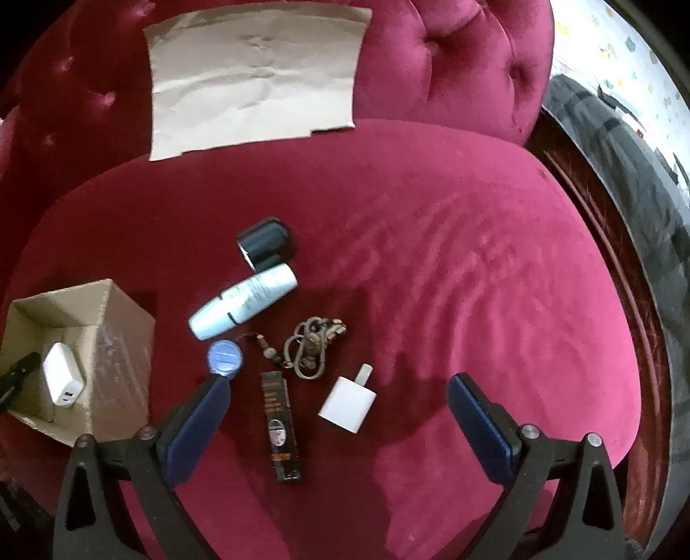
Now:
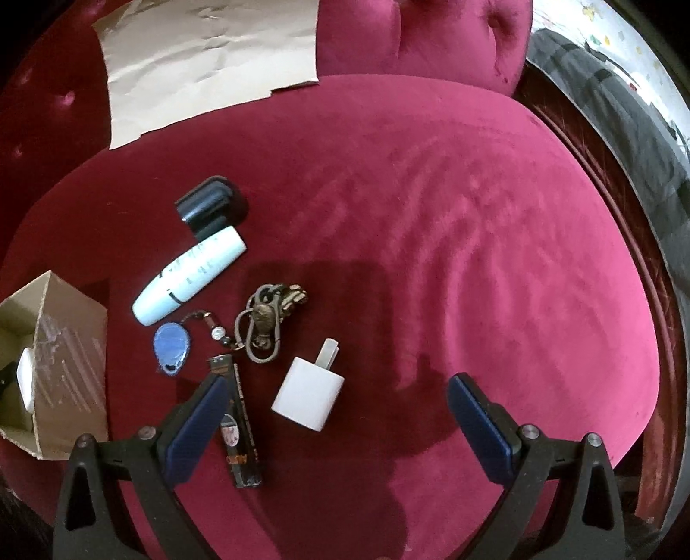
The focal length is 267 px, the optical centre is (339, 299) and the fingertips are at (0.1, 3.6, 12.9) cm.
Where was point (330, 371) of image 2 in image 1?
[366, 388]
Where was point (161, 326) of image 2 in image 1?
[216, 342]
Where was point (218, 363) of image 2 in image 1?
[270, 378]
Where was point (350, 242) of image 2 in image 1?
[381, 286]
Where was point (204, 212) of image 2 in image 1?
[264, 249]
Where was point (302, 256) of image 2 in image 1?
[342, 295]
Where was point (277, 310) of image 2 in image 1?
[323, 339]
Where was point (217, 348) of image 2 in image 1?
[267, 365]
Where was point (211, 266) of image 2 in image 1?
[268, 296]
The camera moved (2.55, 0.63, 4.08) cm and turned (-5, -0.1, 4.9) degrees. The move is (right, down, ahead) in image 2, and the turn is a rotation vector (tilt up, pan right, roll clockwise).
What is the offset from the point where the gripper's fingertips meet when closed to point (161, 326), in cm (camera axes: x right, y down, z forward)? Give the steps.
Match in image 1: (216, 342)
Lens distortion: too large to triangulate
Estimated depth ≈ 14.4 cm
Right of the camera ≈ -11.6 cm
Down from the camera ≈ 1.7 cm
Offset = (right, down, depth) - fingertips = (-11.6, 1.7, 14.4) - (0.1, 3.6, 12.9) = (-11.7, -1.9, 1.5) cm
If I closed now, would that point be between the fingertips? no
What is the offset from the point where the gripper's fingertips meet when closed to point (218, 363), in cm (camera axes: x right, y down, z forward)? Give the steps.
Match in image 1: (270, 378)
Lens distortion: too large to triangulate
Estimated depth ≈ 13.9 cm
Right of the camera ≈ -6.9 cm
Down from the camera ≈ 3.7 cm
Offset = (right, down, depth) - fingertips = (-6.9, 3.7, 13.9) - (0.1, 3.6, 12.9) = (-7.0, 0.1, 1.0) cm
If I closed now, would that point be between the fingertips? no
